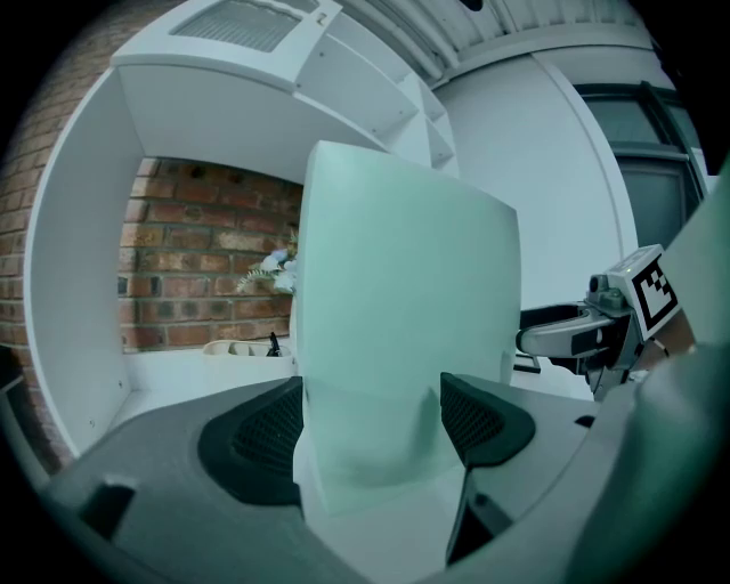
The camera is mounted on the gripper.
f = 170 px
- Tell me if the spot at (338, 403) is nearer to the camera than 200 millimetres. Format: JSON
- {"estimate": true}
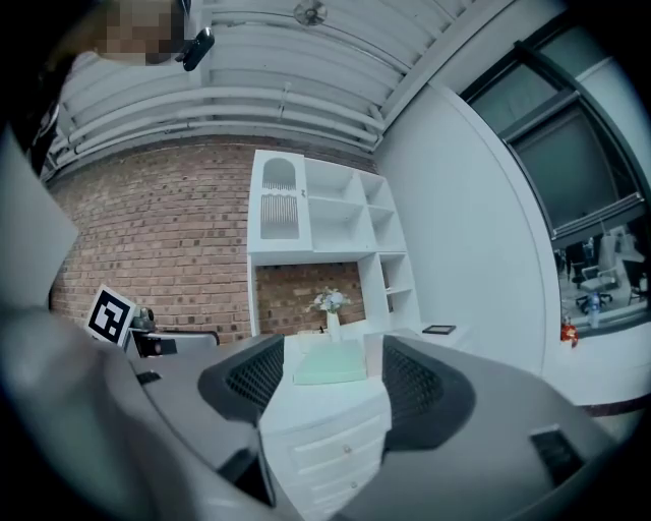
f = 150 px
- Tell me if the spot at (315, 215) is nearer to the camera than 500 millimetres. Format: JSON
- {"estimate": false}
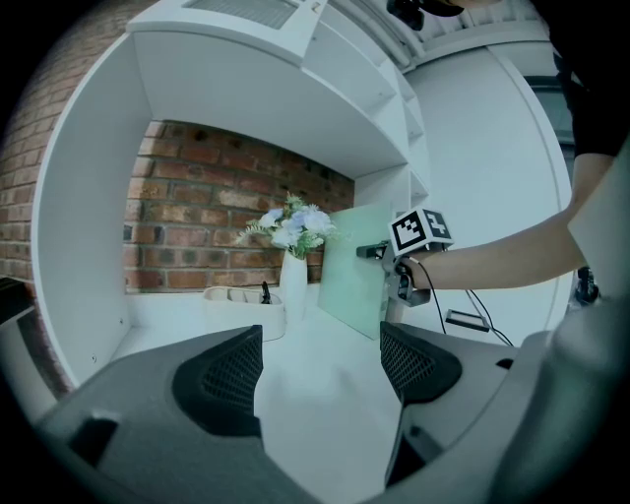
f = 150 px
- Tell me if the spot at (421, 168) is nearer to the camera than 1000 millimetres. Format: JSON
- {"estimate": true}
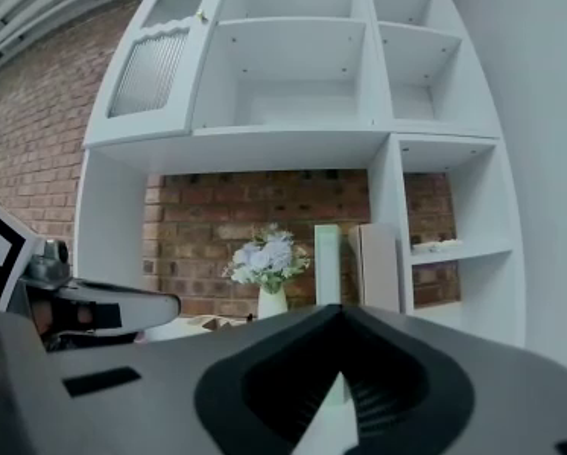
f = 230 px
- Tell me if the spot at (298, 180) is nearer to the camera than 2000 millimetres. Format: JSON
- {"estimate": true}
